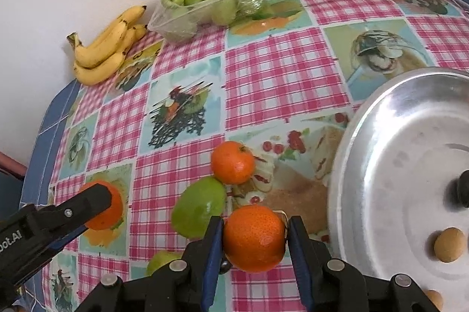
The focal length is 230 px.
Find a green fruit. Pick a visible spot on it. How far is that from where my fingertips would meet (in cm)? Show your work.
Where the fingertips would meet: at (255, 226), depth ≈ 12.9 cm
Green fruit: at (201, 201), depth ≈ 17.0 cm
Ahead = object depth − fingertip depth = 17.0 − 12.9 = 4.1 cm
Right of the fingertips ≈ -4.0 cm
Down from the fingertips ≈ -0.8 cm
Straight-line distance = √(ahead² + right² + down²) = √(4.1² + (-4.0)² + (-0.8)²) = 5.8 cm
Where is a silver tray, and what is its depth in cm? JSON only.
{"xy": [430, 125], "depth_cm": 15.5}
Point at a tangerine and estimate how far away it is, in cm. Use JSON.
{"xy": [253, 229], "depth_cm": 10.4}
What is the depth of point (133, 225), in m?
0.221
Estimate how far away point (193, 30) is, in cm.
28.7
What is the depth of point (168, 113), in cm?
26.2
